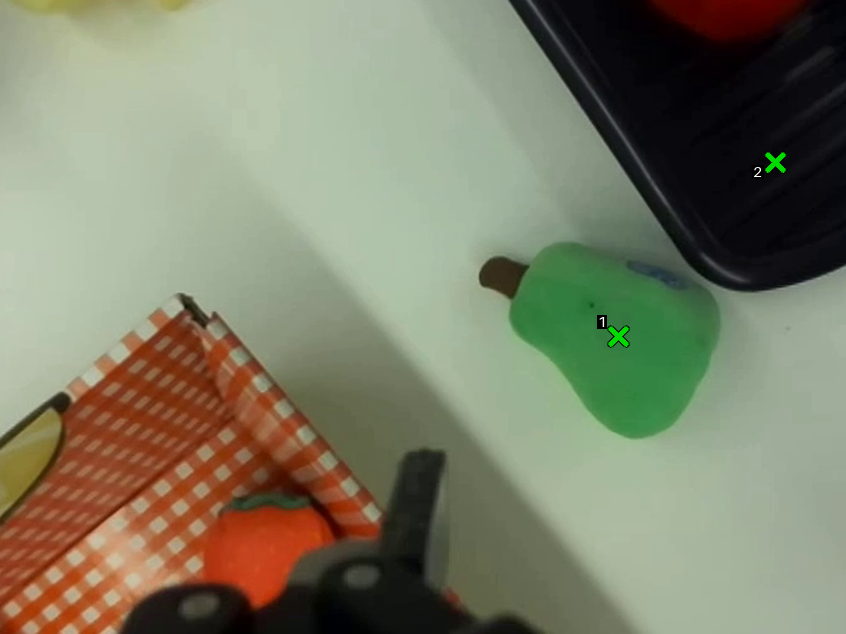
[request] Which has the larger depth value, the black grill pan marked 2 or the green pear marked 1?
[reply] black grill pan
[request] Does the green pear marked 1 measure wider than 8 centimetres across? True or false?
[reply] false
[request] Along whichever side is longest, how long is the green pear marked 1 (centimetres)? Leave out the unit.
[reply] 8
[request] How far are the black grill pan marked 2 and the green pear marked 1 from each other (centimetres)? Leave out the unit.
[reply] 12
